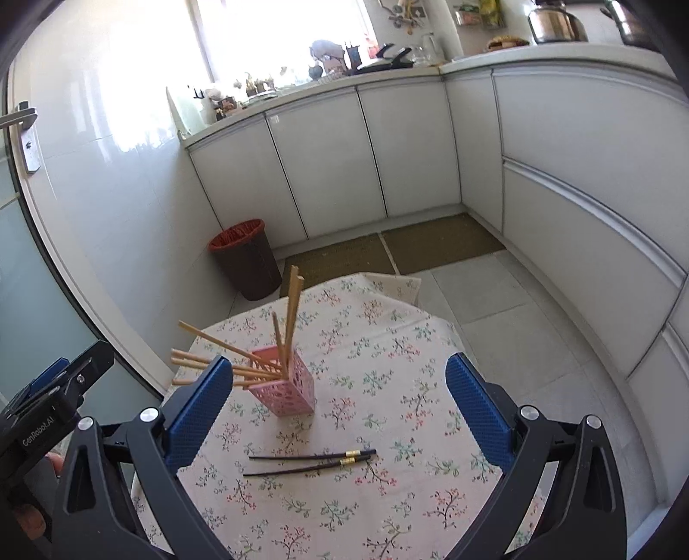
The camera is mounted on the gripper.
The depth of the surface at (377, 244) is 124 cm.
The distance of the surface at (377, 244) from the surface at (270, 437) is about 102 cm.
From the viewpoint of this photo, the surface at (467, 312) is 79 cm away.
The range from the camera to the surface at (444, 374) is 38 cm.
Looking through the camera, the surface at (270, 437) is about 36 cm away.
As the crow flies, the surface at (444, 374) to the surface at (385, 466) is 17 cm.
In camera coordinates, the surface at (354, 402) has a depth of 38 cm.
